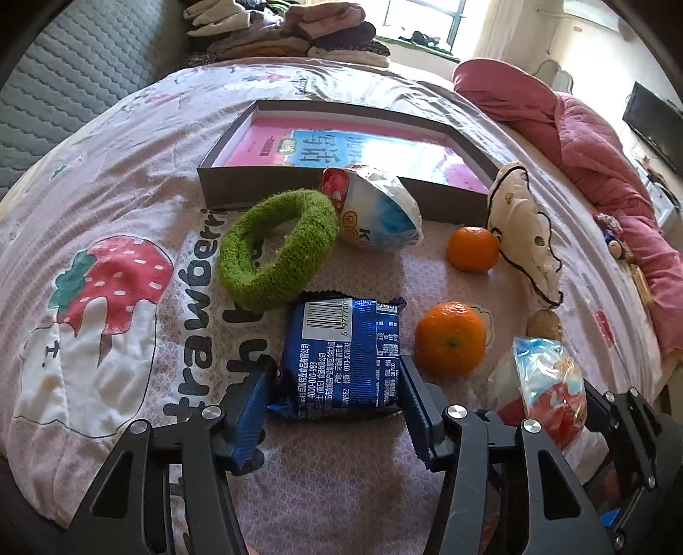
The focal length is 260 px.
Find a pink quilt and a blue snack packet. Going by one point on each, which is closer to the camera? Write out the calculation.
Pink quilt: at (511, 99), depth ≈ 54.4 cm
Blue snack packet: at (337, 370), depth ≈ 10.6 cm
Comparison: 10.6 < 54.4
Closer: blue snack packet
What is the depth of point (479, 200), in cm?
19.4
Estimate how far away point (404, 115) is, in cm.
32.3
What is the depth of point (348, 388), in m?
0.10
